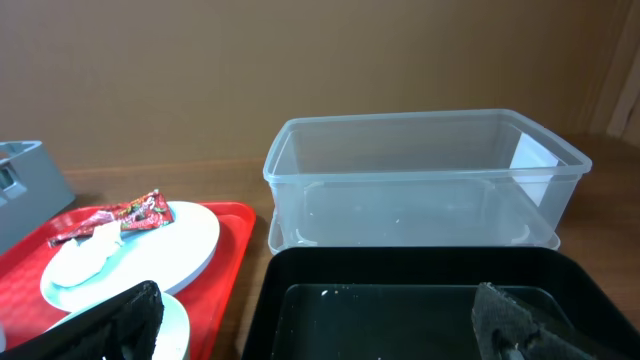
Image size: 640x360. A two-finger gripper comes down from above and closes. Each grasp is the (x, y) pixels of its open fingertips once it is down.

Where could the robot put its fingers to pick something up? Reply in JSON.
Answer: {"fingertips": [[38, 304], [115, 262]]}

